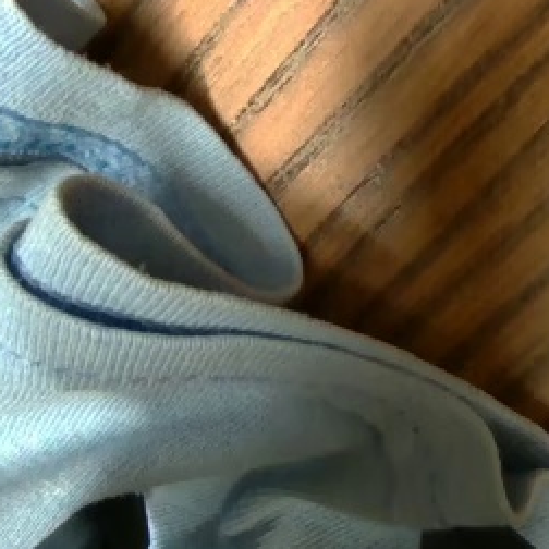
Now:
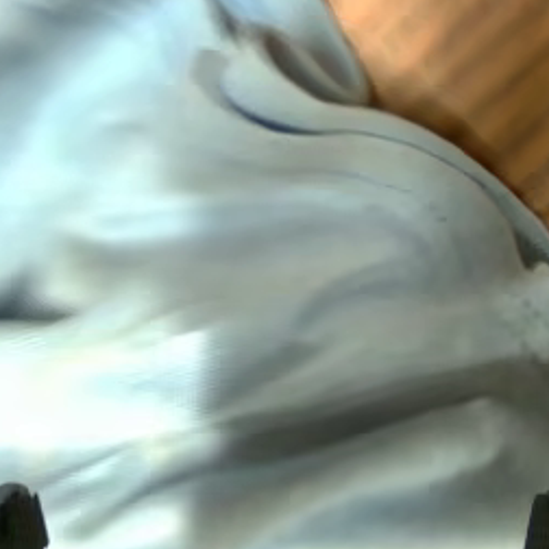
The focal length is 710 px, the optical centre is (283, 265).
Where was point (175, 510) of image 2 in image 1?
out of view
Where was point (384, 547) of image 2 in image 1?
out of view
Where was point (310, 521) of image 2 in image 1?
out of view
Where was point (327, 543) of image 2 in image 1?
out of view
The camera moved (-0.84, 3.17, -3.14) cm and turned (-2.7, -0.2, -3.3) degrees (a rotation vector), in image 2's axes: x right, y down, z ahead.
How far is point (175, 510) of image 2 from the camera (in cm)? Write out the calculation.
Same point in image 1: out of view, so can't triangulate
Depth ≈ 15.8 cm
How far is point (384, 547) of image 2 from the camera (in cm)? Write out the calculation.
Same point in image 1: out of view, so can't triangulate
Depth ≈ 15.0 cm
